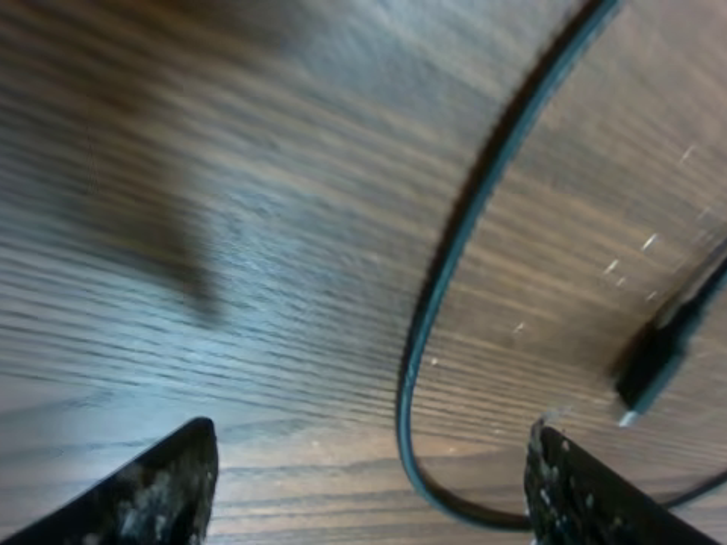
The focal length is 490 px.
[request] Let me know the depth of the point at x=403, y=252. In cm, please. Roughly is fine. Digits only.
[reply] 11
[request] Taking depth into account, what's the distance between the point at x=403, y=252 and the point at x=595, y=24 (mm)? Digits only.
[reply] 56
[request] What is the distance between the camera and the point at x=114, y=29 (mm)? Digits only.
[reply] 75
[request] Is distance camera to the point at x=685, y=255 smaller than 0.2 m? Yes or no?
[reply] Yes
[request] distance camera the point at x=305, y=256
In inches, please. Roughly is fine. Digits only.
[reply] 4
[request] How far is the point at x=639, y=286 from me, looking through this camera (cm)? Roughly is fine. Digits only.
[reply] 13
